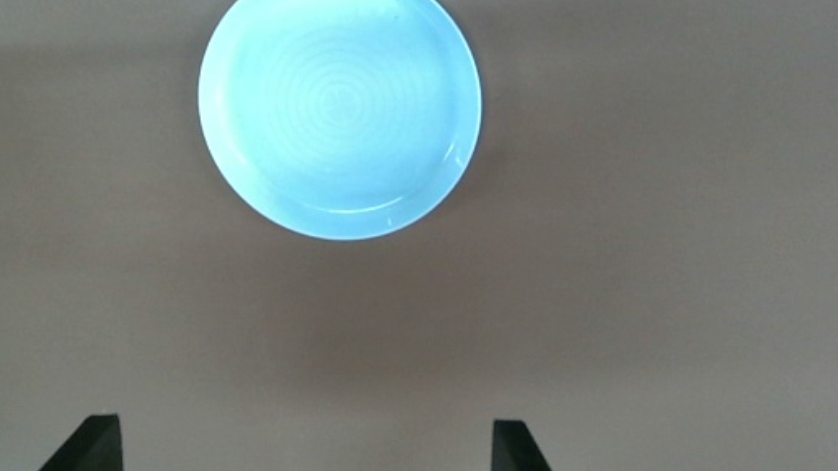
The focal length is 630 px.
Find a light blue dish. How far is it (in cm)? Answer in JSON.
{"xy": [341, 90], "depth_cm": 42.4}
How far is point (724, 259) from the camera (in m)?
0.448
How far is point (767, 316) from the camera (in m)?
0.463
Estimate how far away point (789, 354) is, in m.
0.473
